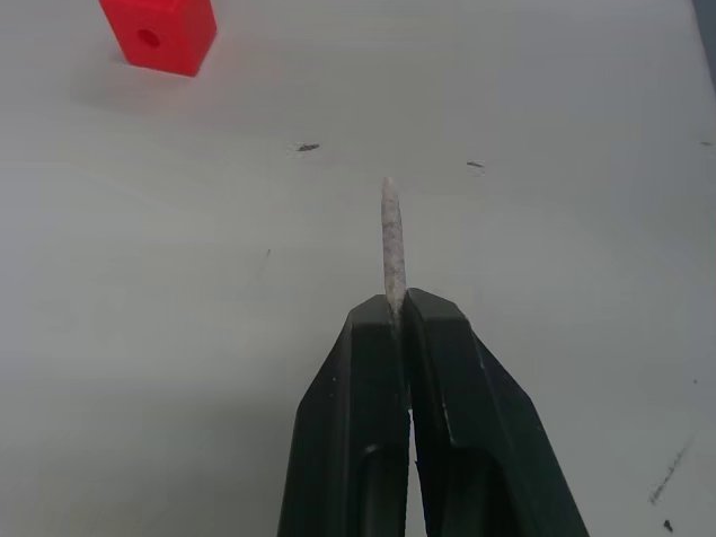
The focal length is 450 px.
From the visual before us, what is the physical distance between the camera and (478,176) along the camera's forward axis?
0.165 metres

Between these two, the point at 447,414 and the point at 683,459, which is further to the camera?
the point at 683,459

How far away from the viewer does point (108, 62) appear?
18.9 centimetres

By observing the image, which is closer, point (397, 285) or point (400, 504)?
point (400, 504)

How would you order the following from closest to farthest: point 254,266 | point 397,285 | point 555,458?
point 555,458, point 397,285, point 254,266

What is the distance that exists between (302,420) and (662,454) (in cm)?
11.8

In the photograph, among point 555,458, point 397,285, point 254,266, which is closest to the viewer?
point 555,458

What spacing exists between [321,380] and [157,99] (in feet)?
0.526

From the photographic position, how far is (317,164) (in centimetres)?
16.5

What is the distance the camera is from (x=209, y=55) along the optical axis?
0.192m

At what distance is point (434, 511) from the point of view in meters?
0.065

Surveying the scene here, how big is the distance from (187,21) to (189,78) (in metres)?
0.025

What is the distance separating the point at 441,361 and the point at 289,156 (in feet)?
0.397

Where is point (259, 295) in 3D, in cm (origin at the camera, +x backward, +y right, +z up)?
(-14.0, -3.1, -0.8)

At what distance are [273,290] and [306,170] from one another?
4.9 cm

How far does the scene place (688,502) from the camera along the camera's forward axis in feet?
0.398

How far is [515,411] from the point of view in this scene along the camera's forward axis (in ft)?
0.208

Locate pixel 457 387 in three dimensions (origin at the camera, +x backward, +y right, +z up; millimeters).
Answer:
(-63, 14, -17)

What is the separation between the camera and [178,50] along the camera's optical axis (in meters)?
0.171

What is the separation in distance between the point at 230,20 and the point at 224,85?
0.135 ft

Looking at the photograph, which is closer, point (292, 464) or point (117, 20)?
point (292, 464)

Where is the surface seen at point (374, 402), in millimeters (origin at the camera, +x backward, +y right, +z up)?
(-62, 2, -19)

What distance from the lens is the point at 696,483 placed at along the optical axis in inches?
4.86
